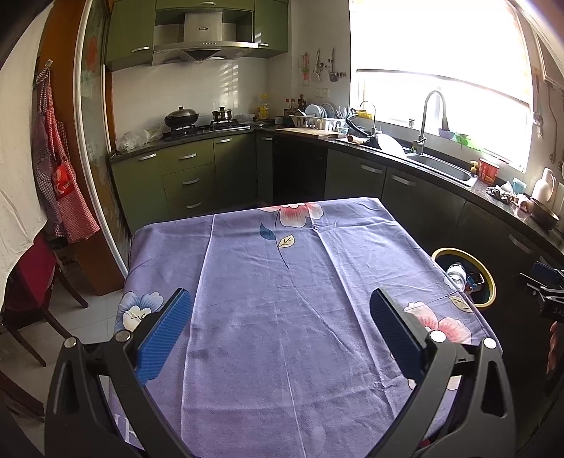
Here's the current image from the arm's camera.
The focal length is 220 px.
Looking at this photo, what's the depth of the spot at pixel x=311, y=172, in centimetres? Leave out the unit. 135.9
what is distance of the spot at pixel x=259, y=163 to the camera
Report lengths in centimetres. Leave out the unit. 189.5
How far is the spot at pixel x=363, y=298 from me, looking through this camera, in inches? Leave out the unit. 12.8
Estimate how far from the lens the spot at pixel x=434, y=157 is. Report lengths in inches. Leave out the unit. 40.1
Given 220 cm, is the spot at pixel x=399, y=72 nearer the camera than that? Yes.
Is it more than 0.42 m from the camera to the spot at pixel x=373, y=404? No.
